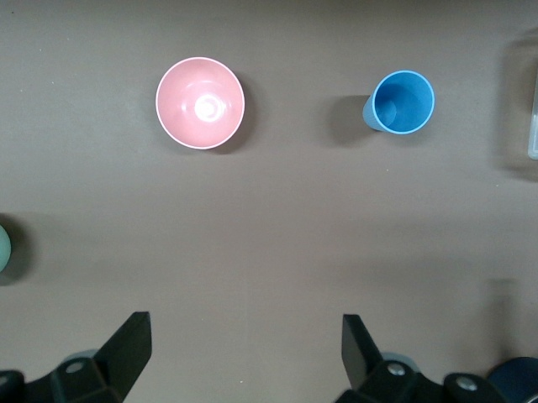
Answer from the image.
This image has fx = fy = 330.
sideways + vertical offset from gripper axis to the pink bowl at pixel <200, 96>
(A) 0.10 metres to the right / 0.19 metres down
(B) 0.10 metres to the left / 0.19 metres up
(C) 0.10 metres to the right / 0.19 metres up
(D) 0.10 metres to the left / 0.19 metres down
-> (B)
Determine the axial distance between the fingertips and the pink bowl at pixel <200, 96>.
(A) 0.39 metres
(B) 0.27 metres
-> (A)
